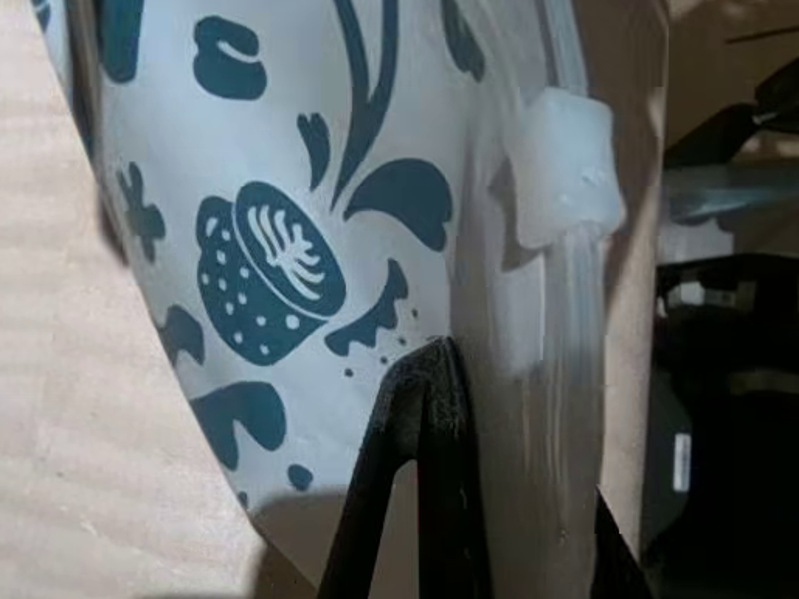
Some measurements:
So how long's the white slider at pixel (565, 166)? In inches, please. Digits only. 0.5
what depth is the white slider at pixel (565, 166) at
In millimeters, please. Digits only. 81
